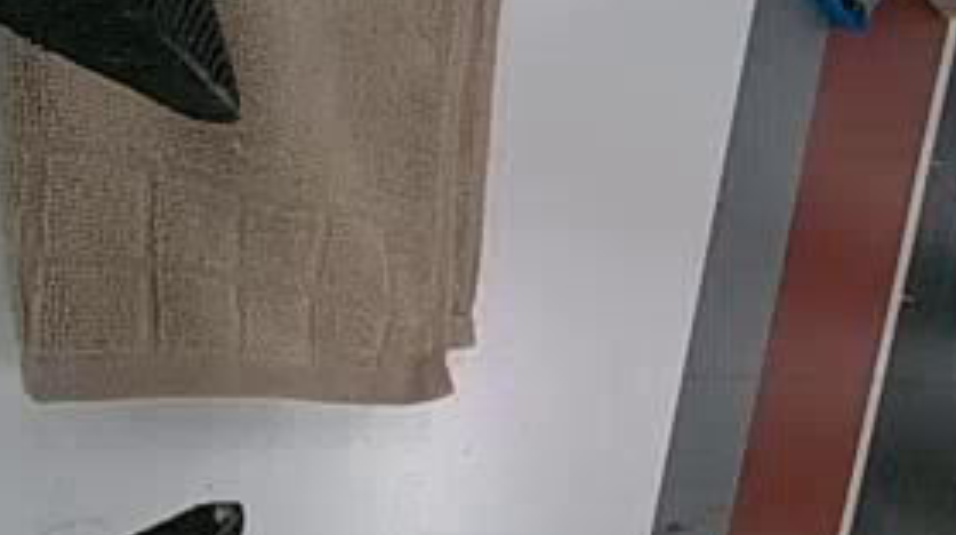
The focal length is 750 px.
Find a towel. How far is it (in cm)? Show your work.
Location: (241, 258)
Edges: (5, 152), (484, 152)
Apparent span = 484 - 5 = 479 px
Real span ≈ 16.7 cm
Distance = focal length × real span / apparent span = 750 × 16.7 / 479 = 26.1 cm
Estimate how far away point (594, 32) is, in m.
0.369
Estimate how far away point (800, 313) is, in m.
2.320
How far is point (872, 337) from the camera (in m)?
2.753
